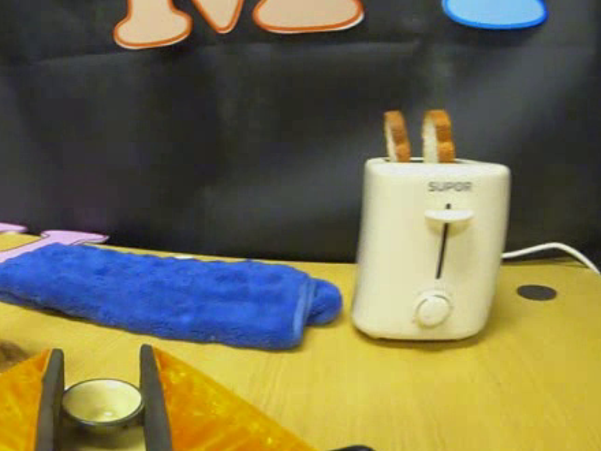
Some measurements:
<question>Estimate the true distance between the white toaster @ (432,246) and point (321,414). (in millimetres) No need to be exact. Just the number.</question>
<answer>175</answer>
<question>What is the true 3D distance from the teacup lid @ (103,403) to the folded blue towel @ (175,293), in millimetres? No need to be exact. Just the number.</question>
<answer>319</answer>
<question>Is it the case that point (241,304) lies farther from the camera than the teacup lid @ (103,403)? Return a boolean.</question>
<answer>True</answer>
<question>I need to know: is the white toaster @ (432,246) over 700 mm from the camera? Return a boolean.</question>
<answer>False</answer>
<question>Depth of the folded blue towel @ (175,293) minus depth of point (410,417), in millimetres? No need to be exact. Just the number.</question>
<answer>138</answer>
